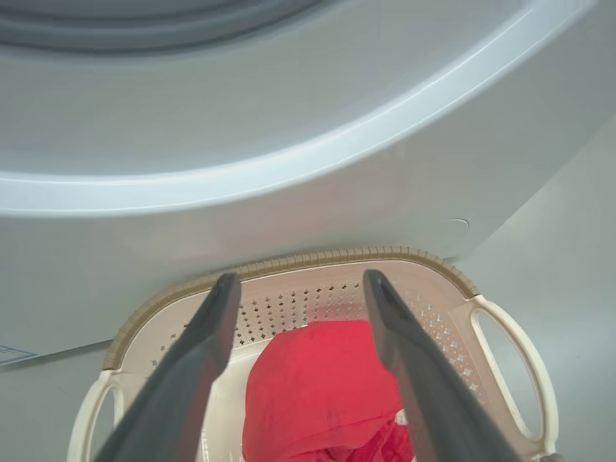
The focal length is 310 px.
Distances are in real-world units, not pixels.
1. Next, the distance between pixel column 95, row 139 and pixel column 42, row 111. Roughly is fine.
~2 cm
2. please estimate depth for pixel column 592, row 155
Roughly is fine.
~64 cm
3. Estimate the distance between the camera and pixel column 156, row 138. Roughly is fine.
~15 cm
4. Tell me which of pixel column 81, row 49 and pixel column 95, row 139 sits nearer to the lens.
Pixel column 81, row 49
